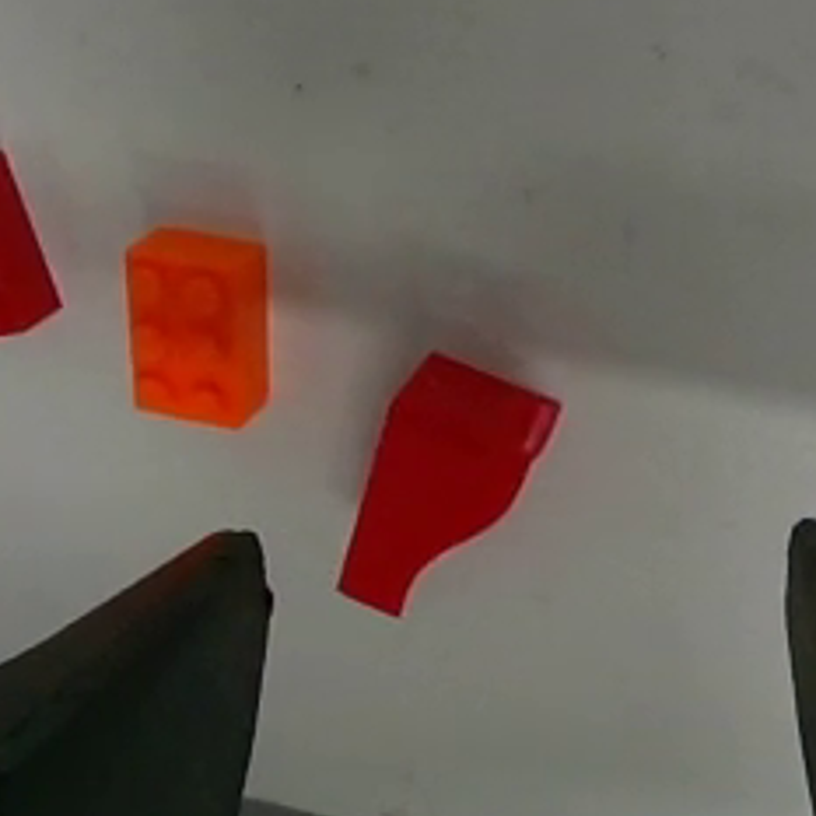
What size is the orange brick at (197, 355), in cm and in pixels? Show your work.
Real span: about 2.5 cm
Edges: (197, 232), (197, 422)
Span in pixels = 422 - 232 = 190 px
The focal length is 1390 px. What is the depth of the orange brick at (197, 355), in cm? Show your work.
Depth = focal length * real span / span in pixels = 1390 * 2.5 / 190 = 18.3 cm
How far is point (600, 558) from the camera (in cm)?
19.2
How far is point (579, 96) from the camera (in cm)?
16.4
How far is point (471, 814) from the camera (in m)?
0.219
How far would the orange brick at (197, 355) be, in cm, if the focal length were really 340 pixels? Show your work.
Depth = focal length * real span / span in pixels = 340 * 2.5 / 190 = 4.5 cm
